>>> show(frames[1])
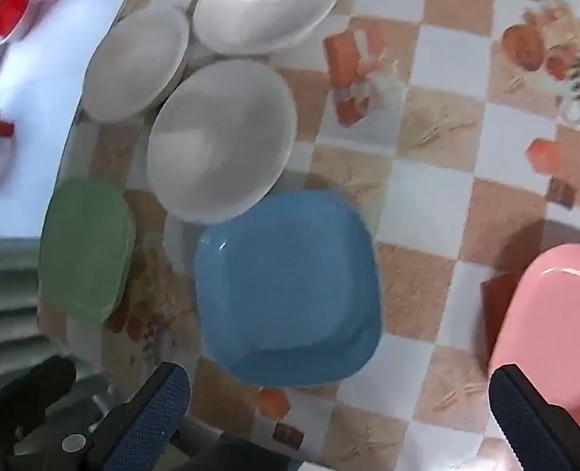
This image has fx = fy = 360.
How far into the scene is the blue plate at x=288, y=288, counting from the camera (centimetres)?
28.1

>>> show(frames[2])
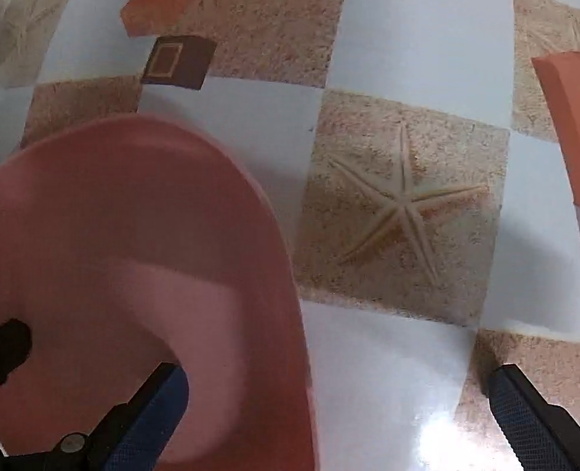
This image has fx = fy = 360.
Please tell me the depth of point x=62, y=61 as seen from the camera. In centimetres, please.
13.1

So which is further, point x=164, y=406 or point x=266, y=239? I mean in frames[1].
point x=266, y=239

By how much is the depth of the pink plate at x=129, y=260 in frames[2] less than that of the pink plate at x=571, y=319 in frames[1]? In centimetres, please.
8.9

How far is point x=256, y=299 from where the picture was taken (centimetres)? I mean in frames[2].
11.8

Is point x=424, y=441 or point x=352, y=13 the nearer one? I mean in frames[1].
point x=424, y=441

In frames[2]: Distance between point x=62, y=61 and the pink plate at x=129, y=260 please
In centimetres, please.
10.2

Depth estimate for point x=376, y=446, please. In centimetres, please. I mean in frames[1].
25.1

